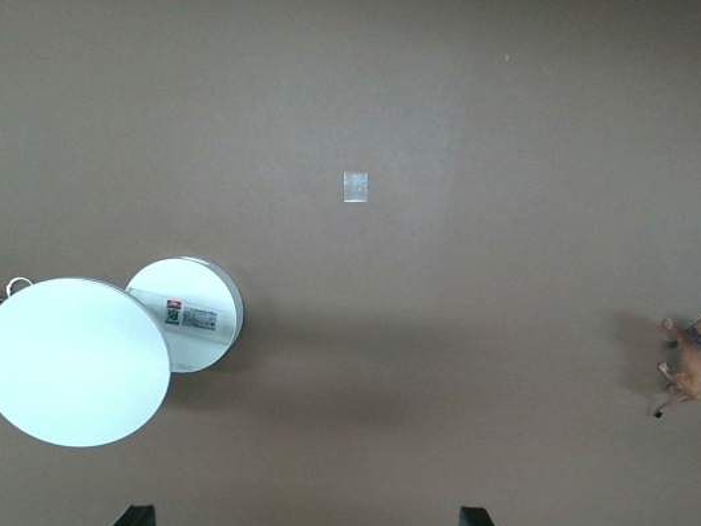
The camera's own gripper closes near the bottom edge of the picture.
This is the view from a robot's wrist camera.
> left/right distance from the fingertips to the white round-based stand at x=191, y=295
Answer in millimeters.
141 millimeters to the left
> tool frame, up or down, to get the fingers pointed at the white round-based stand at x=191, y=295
up
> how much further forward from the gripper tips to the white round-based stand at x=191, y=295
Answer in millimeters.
360 millimeters
